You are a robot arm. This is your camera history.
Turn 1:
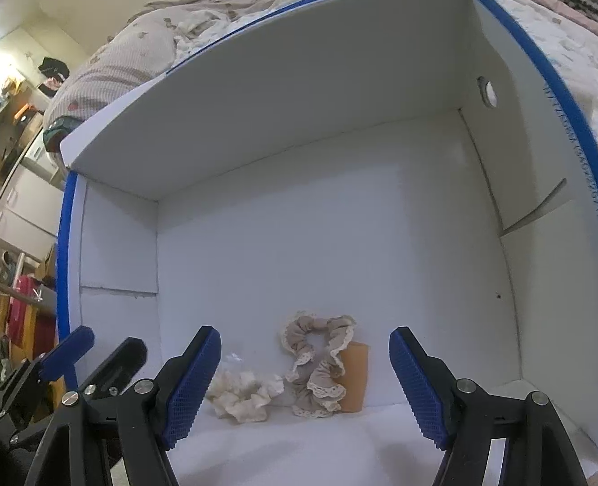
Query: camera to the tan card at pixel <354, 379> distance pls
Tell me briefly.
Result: I'd estimate 168 mm.
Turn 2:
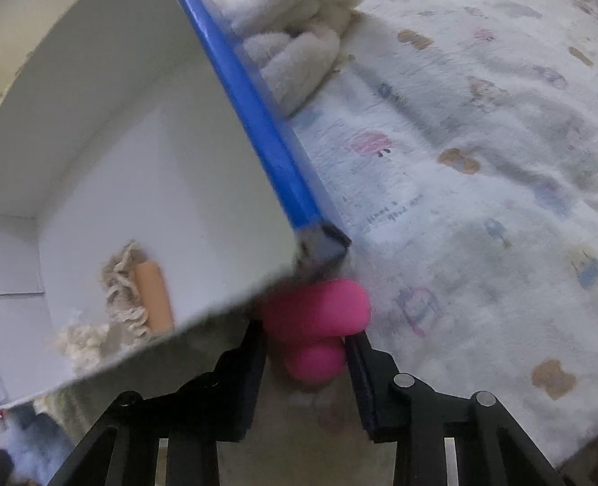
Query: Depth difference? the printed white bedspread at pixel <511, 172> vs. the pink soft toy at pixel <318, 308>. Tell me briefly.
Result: Approximately 24 mm.
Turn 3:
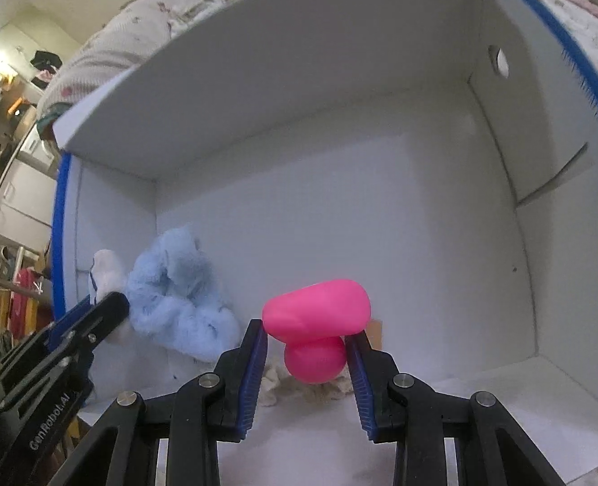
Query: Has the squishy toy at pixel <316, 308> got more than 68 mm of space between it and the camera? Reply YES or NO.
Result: YES
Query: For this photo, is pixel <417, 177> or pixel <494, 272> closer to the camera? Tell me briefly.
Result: That would be pixel <494, 272>.
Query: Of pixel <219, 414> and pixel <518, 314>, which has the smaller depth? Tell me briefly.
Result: Pixel <219, 414> is in front.
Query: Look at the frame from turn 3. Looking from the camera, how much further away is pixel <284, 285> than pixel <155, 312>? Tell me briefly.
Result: About 46 mm further away.
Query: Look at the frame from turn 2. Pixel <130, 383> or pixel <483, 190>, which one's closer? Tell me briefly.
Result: Pixel <483, 190> is nearer the lens.
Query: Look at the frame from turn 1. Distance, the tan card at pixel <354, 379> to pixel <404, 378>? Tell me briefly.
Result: Roughly 89 mm.
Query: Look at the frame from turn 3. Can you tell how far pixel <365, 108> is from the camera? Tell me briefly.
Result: About 194 mm from the camera.
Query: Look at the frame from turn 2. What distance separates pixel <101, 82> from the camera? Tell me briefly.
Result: Roughly 164 mm.
